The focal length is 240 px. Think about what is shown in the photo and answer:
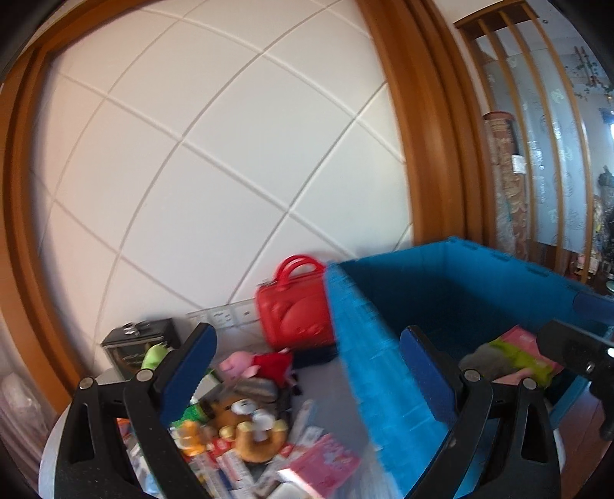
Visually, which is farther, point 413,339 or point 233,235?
point 233,235

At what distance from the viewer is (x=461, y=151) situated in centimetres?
69.0

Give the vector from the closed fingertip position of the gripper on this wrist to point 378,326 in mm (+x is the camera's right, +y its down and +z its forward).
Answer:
(93, 51, 151)

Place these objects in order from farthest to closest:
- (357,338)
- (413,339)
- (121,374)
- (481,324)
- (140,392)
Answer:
(121,374)
(481,324)
(357,338)
(413,339)
(140,392)

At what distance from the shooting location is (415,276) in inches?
24.79

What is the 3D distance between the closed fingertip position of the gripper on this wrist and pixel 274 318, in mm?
531

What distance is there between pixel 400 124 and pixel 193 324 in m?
1.00

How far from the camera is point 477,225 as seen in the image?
0.77m

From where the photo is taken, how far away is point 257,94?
0.62m

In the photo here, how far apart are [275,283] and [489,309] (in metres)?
0.60

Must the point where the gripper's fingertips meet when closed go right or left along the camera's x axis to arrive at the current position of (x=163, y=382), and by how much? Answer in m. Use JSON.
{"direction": "left", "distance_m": 0.050}

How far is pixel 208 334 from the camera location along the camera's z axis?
99 mm

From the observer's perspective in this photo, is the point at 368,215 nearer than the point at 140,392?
No

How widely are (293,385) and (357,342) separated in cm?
29.1

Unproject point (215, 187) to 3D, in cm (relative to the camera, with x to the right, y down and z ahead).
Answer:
(-27.6, -21.9, 65.9)

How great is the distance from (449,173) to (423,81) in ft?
1.21

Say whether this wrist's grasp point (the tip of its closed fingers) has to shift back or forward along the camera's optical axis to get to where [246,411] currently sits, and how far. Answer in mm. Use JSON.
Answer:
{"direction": "forward", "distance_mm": 270}

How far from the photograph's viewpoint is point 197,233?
675mm

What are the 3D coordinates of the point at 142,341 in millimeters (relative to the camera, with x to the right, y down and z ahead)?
(-503, 254, 570)

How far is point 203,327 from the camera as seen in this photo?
0.10 m

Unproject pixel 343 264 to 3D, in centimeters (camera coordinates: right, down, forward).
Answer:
(9.7, 1.4, 60.4)

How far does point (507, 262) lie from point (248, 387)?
27.02 inches

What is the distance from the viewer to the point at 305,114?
675 millimetres

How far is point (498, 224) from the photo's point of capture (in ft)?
2.72

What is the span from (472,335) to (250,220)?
2.435 feet

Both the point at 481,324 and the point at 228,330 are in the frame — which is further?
the point at 228,330

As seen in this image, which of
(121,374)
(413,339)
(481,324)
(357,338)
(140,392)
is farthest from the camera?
(121,374)
